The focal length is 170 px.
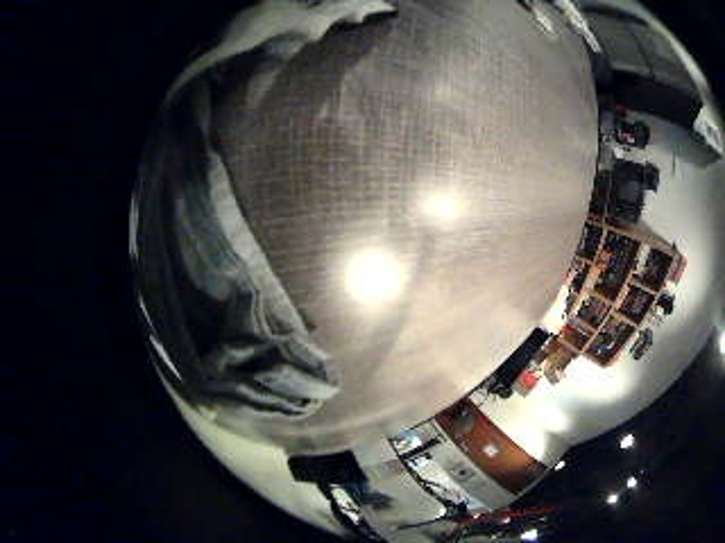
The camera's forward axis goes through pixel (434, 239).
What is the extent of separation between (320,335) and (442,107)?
0.114 metres

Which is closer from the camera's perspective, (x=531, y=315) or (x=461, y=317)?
(x=461, y=317)

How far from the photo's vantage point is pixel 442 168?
0.228ft

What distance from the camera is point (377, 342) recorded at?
3.22 inches

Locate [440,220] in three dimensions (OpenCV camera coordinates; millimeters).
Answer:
(3, -9, 78)

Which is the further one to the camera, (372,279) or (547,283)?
(547,283)

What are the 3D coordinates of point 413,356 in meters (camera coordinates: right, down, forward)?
(-0.015, 0.083, 0.104)

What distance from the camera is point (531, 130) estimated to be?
9.5cm

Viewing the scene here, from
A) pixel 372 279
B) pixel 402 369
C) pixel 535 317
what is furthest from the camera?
pixel 535 317

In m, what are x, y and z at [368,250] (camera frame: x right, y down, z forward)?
(-0.026, 0.004, 0.063)

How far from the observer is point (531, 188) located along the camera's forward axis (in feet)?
0.378

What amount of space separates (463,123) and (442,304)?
0.324 feet

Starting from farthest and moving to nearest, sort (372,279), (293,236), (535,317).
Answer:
(535,317)
(372,279)
(293,236)

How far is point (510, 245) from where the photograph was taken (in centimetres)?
12.3

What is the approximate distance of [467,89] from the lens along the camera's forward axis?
61mm

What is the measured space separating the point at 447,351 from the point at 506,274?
0.271 ft

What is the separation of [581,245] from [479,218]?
6.416 ft

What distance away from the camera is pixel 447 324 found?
0.112 metres

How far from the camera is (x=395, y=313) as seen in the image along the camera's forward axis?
8.2cm

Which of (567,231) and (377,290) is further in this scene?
(567,231)

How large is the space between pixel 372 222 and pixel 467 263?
0.203 ft

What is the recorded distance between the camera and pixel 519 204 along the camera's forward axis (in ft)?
0.370

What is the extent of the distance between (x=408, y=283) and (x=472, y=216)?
0.157ft
